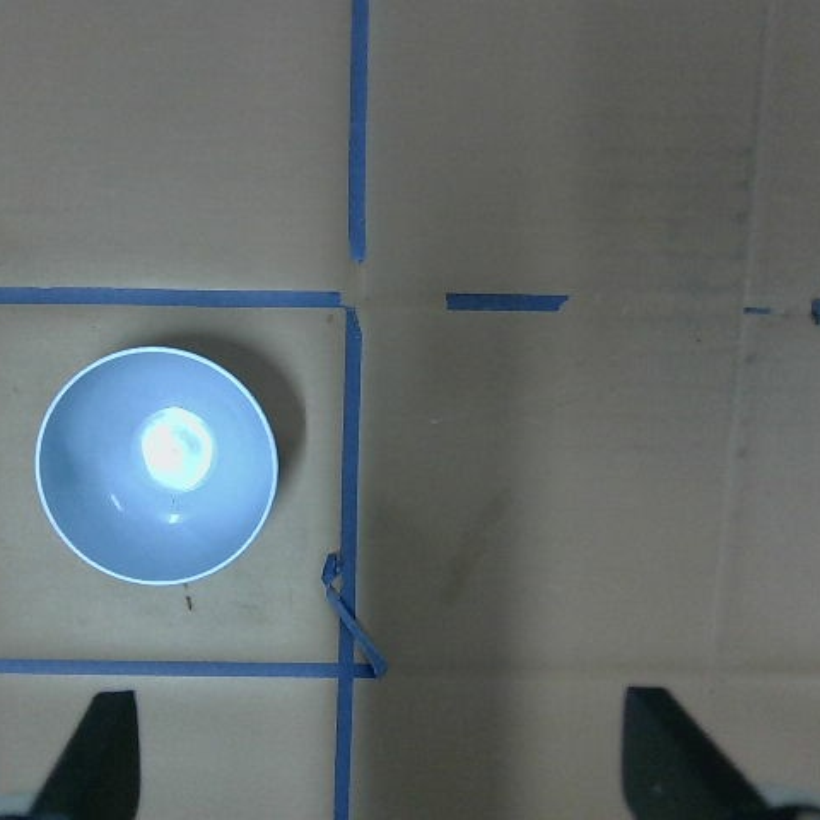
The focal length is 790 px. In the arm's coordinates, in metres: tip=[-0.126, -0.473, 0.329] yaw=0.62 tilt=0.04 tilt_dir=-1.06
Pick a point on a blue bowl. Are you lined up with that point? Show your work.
Blue bowl: pixel (154, 453)
Going straight down, the gripper lands at: (346, 427)
Error right in the picture: about -0.120 m
Error up in the picture: about -0.015 m
Picture right, in the arm's axes = (cos(yaw), sin(yaw)) = (cos(0.62), sin(0.62)) = (0.814, 0.581)
Picture up, in the arm's axes = (-sin(yaw), cos(yaw)) = (-0.581, 0.814)
Move = error right * picture right + error up * picture up = -0.120 * (0.814, 0.581) + (-0.015) * (-0.581, 0.814) = (-0.089, -0.082) m
New position = tip + move = (-0.126, -0.473) + (-0.089, -0.082) = (-0.215, -0.555) m
Distance to move = sqrt((-0.089)^2 + (-0.082)^2) = 0.121 m
Lined up (within 0.02 m)? 0.121 >= 0.02, so no
